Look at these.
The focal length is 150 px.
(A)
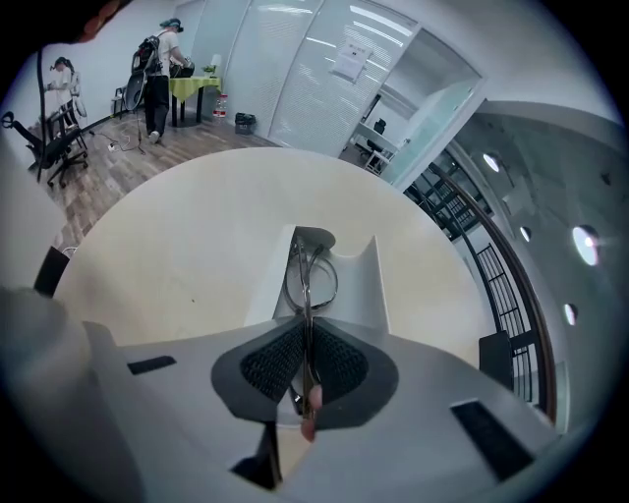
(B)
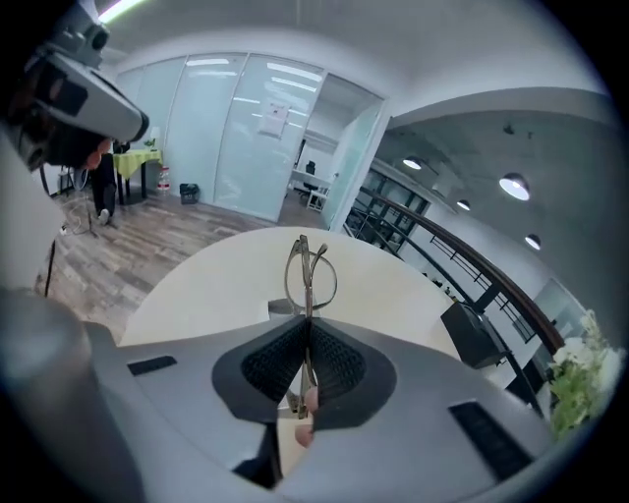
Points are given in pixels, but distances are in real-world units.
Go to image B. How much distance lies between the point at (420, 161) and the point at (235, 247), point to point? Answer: 4.59 m.
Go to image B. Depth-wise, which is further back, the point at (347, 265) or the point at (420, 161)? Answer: The point at (420, 161).
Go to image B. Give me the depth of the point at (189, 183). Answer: 1.94 m.
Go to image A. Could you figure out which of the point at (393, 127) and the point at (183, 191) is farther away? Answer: The point at (393, 127).
